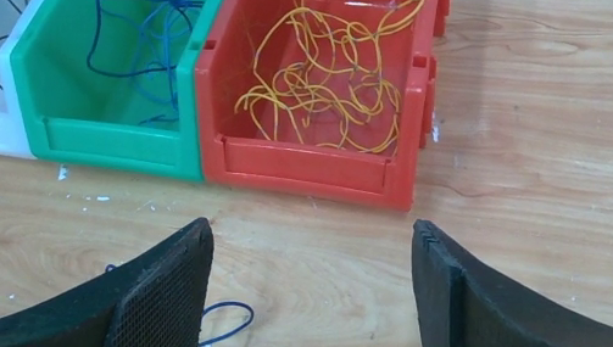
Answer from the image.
Identify the one closer to the camera: the spot at <152, 44> or the spot at <606, 12>. the spot at <606, 12>
